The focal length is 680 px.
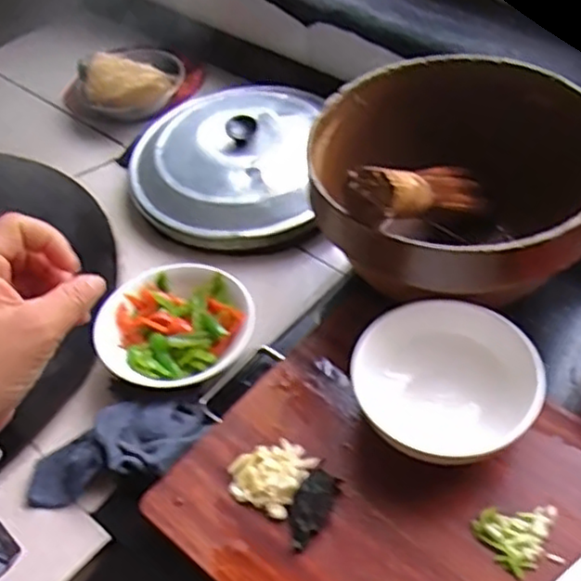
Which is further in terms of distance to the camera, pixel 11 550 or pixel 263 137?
pixel 263 137

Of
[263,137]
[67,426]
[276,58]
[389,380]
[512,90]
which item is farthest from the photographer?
[276,58]

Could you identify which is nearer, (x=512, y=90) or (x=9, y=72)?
(x=512, y=90)

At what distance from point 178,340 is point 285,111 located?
0.351 meters

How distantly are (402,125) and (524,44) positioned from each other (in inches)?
6.96

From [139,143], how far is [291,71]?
297mm

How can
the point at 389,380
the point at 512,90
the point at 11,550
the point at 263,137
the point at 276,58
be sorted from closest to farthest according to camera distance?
the point at 11,550 < the point at 389,380 < the point at 512,90 < the point at 263,137 < the point at 276,58

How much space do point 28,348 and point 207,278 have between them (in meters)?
0.382

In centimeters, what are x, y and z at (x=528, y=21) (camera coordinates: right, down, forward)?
(27.0, -30.4, 78.0)

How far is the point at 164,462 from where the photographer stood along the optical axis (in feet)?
1.907

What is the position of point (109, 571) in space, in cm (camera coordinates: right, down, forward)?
(-18.5, 28.8, 69.4)

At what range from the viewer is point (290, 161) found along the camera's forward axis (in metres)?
0.809

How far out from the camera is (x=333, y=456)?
1.903 ft

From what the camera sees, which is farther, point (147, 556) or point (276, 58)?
point (276, 58)

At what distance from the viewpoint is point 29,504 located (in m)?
0.596

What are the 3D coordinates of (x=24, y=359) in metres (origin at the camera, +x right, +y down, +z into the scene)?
(-0.127, 0.033, 0.327)

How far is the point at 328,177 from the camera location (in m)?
0.702

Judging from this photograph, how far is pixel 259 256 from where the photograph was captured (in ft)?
2.583

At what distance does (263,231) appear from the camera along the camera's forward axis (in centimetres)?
76.8

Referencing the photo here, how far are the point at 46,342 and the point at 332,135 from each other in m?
0.440

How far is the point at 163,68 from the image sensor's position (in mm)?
968

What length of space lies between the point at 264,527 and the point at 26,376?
0.911 ft

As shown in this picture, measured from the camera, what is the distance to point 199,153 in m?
0.809
